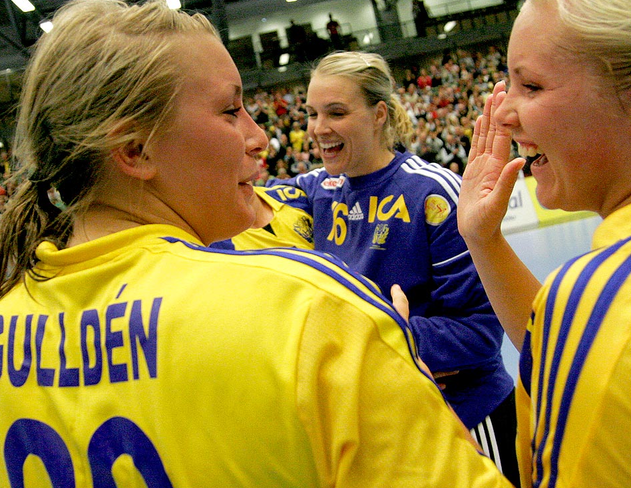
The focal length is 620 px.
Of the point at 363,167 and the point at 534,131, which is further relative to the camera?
the point at 363,167

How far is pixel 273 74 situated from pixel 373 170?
778 inches

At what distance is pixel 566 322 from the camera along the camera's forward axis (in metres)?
0.92

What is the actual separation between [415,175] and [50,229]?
150 centimetres

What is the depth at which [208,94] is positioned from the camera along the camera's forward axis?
1.09 metres

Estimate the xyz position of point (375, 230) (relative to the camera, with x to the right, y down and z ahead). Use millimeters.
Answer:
(230, -53, 2364)

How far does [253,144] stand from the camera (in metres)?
1.49

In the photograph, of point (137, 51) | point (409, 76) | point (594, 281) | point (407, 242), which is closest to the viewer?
point (594, 281)

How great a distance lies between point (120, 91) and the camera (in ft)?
3.43

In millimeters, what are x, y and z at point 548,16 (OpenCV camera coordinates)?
(440, -430, 1146)

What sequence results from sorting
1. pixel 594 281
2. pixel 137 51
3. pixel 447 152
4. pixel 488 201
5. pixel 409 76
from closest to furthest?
pixel 594 281 → pixel 137 51 → pixel 488 201 → pixel 447 152 → pixel 409 76

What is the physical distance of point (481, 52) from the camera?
2254 cm

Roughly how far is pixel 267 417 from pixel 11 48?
24798mm

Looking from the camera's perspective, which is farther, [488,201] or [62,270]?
[488,201]

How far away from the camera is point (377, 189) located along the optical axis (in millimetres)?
2472

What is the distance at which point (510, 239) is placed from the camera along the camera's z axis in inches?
456

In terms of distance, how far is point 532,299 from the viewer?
150cm

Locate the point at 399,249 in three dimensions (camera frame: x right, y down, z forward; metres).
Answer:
(0.31, 0.02, 2.25)

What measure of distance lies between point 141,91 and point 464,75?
1974 centimetres

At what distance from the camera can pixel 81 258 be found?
100cm

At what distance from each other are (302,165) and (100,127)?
1432 centimetres

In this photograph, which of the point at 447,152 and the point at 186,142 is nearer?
the point at 186,142

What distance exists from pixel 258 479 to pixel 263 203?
1.87 meters
